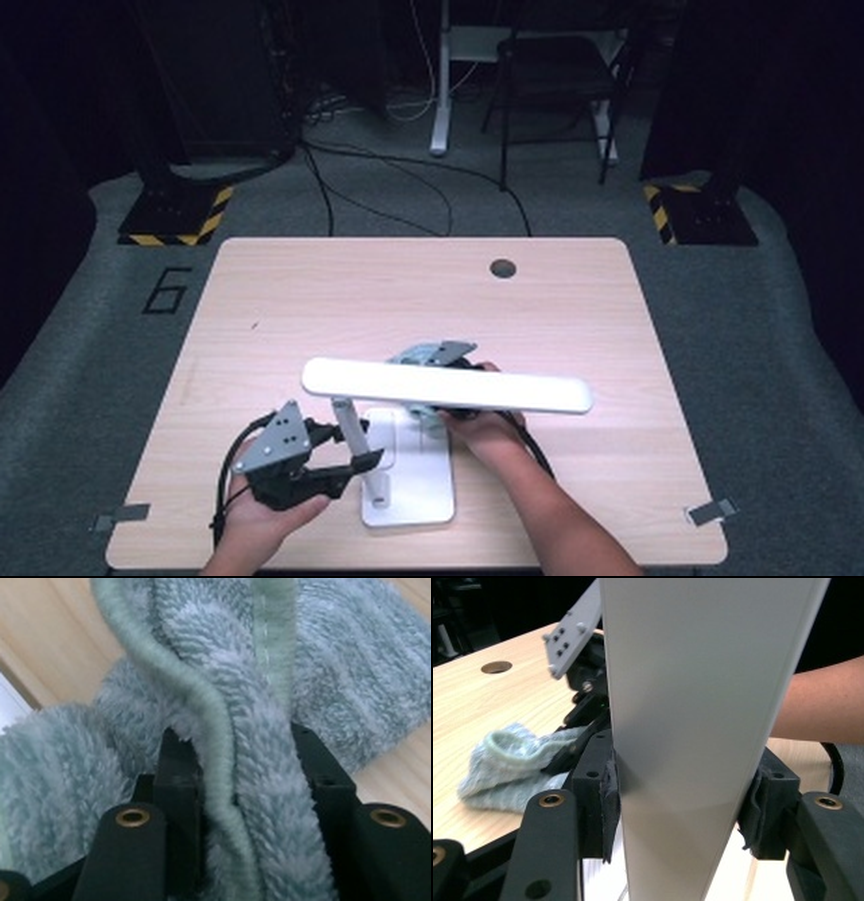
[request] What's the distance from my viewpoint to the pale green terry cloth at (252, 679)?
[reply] 6.6 cm.
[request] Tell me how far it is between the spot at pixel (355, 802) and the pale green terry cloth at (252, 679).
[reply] 2.7 cm.
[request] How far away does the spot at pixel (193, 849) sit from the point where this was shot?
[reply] 6.9 cm.
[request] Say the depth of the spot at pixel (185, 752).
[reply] 7.3 cm.
